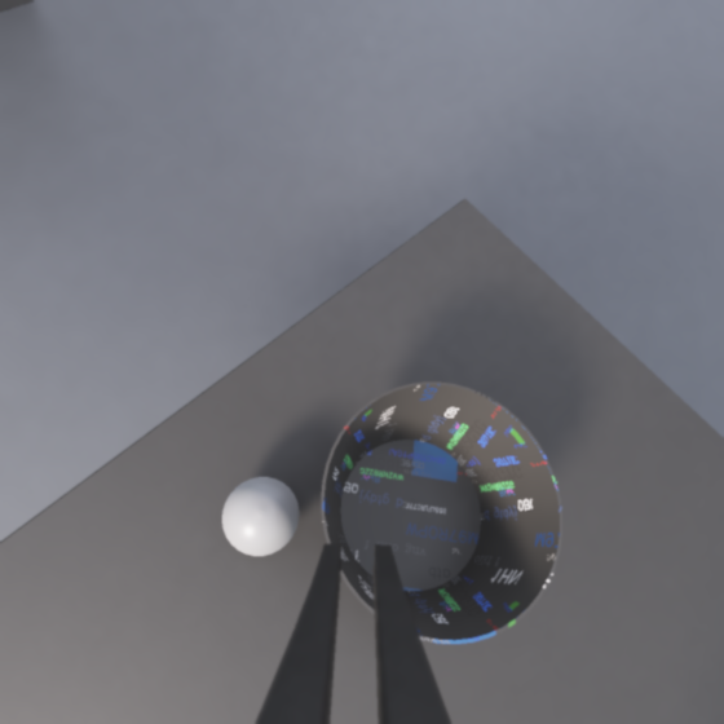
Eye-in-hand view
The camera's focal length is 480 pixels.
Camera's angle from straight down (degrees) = 24
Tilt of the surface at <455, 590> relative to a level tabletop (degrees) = 74
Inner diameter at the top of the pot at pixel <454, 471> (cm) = 16.9
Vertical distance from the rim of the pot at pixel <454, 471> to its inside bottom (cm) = 8.5
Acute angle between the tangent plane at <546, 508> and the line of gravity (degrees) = 14
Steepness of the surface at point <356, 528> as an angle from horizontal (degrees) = 0
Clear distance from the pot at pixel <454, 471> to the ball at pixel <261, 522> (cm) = 2.5
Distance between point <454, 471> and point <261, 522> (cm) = 17.9
